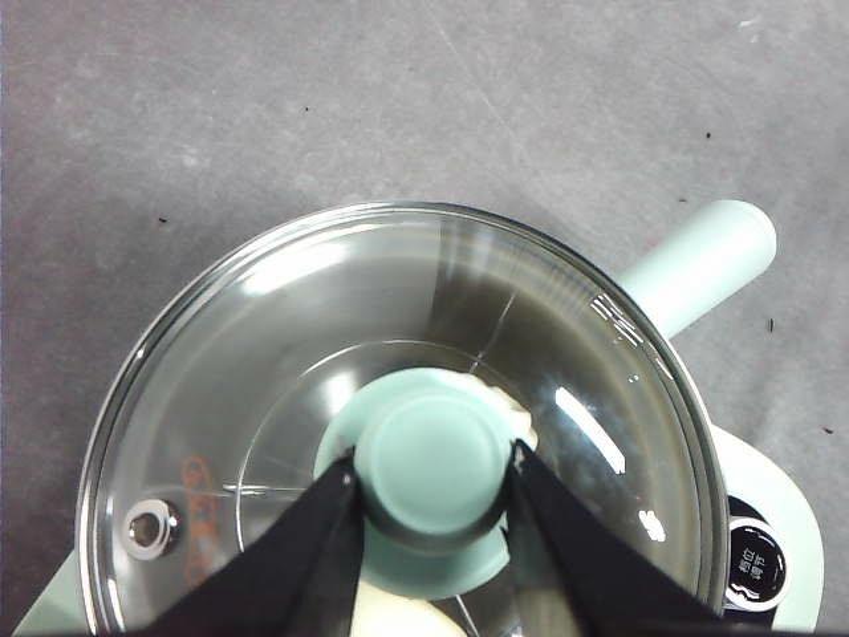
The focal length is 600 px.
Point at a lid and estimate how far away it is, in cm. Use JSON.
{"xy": [269, 370], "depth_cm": 16.3}
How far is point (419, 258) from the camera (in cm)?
17.4
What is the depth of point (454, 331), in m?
0.181
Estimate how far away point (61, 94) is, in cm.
33.9
